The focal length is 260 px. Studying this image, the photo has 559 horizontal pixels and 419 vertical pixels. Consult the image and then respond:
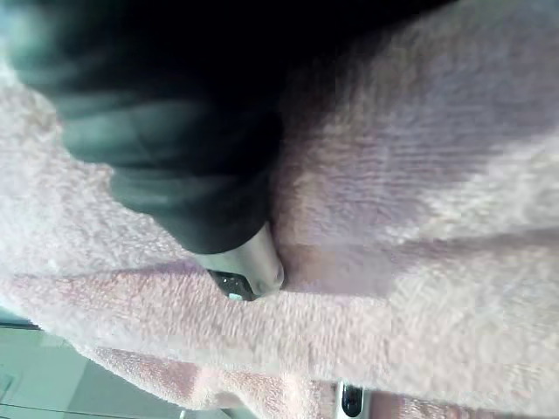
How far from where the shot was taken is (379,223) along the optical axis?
3.01 inches

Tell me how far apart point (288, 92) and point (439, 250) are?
0.211ft

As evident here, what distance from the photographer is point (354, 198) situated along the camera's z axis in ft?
0.238

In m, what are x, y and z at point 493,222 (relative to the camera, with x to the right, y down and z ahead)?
(0.058, 0.001, 0.070)

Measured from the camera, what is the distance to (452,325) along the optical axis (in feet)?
0.294

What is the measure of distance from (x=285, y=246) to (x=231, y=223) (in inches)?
0.94

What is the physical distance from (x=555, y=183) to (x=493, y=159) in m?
0.015

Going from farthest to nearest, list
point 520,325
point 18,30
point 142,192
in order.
1. point 520,325
2. point 142,192
3. point 18,30

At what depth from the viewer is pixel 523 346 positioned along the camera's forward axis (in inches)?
3.39

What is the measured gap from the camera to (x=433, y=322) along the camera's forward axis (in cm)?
9.0

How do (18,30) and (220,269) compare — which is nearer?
(18,30)

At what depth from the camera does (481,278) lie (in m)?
0.081

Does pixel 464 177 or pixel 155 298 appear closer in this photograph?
pixel 464 177

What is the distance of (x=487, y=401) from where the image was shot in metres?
0.096

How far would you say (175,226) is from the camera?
0.223 feet

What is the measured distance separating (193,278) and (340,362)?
62mm

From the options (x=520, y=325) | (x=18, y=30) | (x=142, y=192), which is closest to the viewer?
(x=18, y=30)

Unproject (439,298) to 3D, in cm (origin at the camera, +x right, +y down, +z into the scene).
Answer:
(5.5, 2.6, 8.7)

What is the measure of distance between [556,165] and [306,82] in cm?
6.0

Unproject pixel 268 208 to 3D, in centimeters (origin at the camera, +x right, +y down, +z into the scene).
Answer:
(-0.1, -0.3, 7.8)

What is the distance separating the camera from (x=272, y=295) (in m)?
0.093

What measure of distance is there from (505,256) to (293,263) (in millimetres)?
62

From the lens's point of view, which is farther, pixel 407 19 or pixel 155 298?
pixel 155 298
